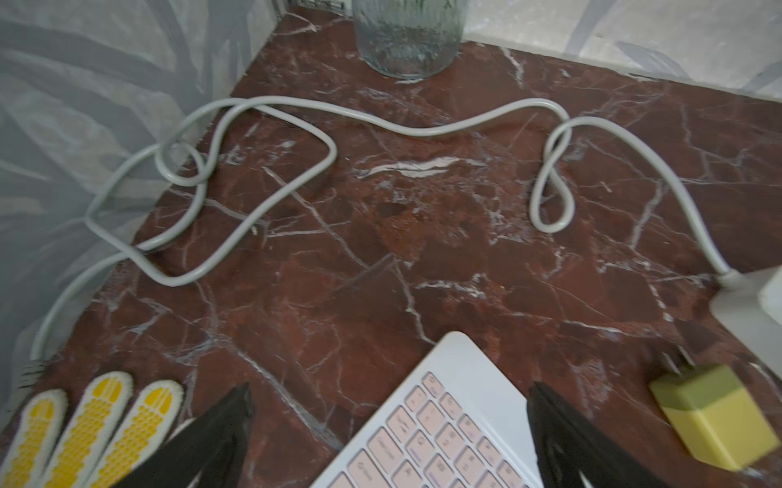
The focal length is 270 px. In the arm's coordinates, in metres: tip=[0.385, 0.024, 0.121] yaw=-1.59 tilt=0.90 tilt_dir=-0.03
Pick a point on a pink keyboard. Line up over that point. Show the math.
Pink keyboard: pixel (427, 443)
Spot straight below the gripper: (387, 386)
Gap right in the picture ≈ 0.026 m
Gap up in the picture ≈ -0.032 m
Picture right, in the arm's axes = (cos(yaw), sin(yaw)) = (cos(-1.59), sin(-1.59)) = (-0.019, -1.000)
Picture up, in the arm's axes = (-sin(yaw), cos(yaw)) = (1.000, -0.019)
Move = gap right × picture right + gap up × picture up = 0.026 × (-0.019, -1.000) + (-0.032) × (1.000, -0.019) = (-0.032, -0.025) m
Target = tip + move = (0.385, 0.024) + (-0.032, -0.025) = (0.353, -0.001) m
Distance to move = √((-0.032)² + (-0.025)²) = 0.041 m
Lined up before moving (within 0.02 m)? 0.041 ≥ 0.02, so no
